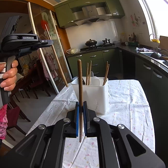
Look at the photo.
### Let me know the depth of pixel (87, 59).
1.873 m

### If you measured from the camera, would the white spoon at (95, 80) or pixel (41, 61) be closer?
the white spoon at (95, 80)

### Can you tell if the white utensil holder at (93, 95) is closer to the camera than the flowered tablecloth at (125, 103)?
yes

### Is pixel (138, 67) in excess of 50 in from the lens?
no

